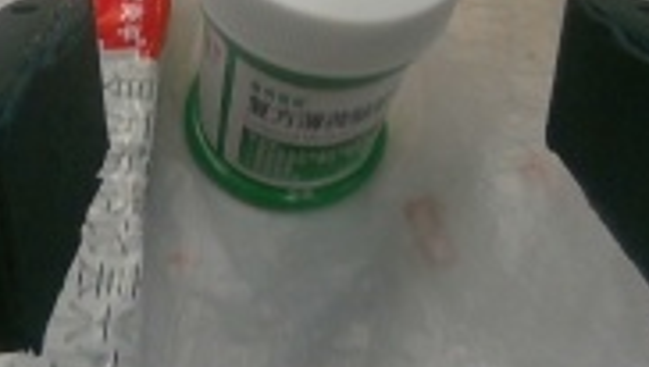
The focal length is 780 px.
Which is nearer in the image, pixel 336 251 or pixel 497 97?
pixel 336 251

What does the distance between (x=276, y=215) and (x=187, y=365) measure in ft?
0.100

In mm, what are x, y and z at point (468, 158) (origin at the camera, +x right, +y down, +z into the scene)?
(28, -5, 155)

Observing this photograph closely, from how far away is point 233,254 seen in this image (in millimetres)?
135

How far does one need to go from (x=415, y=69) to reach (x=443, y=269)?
1.75 inches

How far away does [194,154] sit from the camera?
5.59 inches

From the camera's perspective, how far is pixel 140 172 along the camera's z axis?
0.412 feet

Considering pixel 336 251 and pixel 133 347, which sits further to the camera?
pixel 336 251

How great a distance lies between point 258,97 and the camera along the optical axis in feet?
0.385

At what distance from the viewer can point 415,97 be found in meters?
0.159

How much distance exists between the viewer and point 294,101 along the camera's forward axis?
0.377ft

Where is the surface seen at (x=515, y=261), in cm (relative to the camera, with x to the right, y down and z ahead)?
(3.4, 1.4, 14.5)

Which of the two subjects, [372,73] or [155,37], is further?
[155,37]

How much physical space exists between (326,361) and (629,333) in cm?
5.5

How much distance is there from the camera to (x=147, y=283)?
129 millimetres

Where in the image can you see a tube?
(112, 133)

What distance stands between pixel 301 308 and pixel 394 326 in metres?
0.016

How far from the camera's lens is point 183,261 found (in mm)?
132
